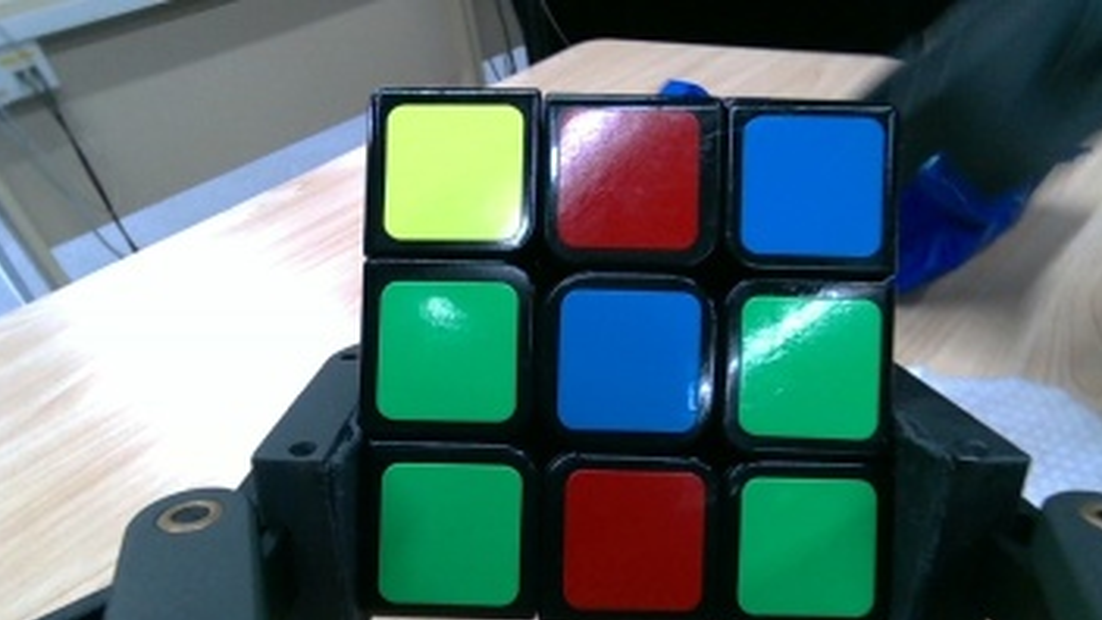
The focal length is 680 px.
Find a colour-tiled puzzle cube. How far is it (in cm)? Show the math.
Pixel: (627, 414)
Opposite edges: (365, 354), (891, 365)
Size in pixels = √((891 - 365)² + (365 - 354)²) = 526 px
Actual size ≈ 6.2 cm
Distance from the camera = focal length × actual size / size in pixels = 680 × 6.2 / 526 = 8.0 cm
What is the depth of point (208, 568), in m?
0.063
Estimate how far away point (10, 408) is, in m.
0.317
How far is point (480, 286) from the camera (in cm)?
8.0
